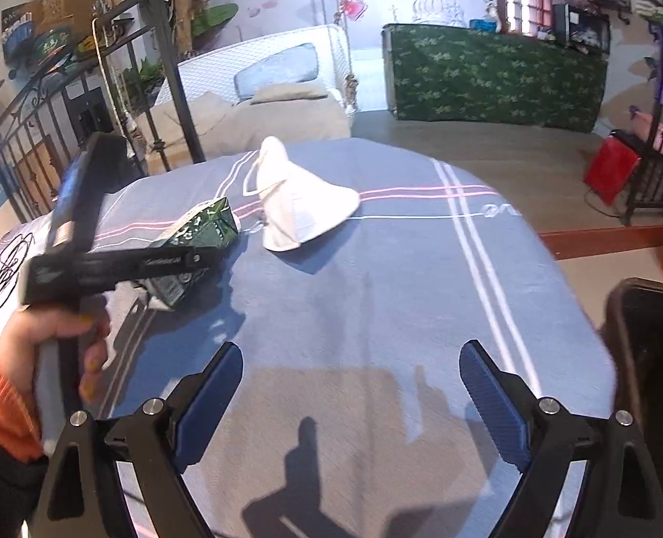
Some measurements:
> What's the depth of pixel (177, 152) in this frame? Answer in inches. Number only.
49.8
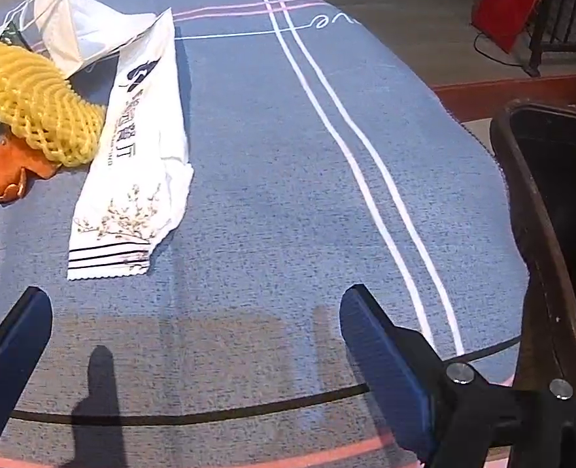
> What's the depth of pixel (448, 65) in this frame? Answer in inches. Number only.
47.9
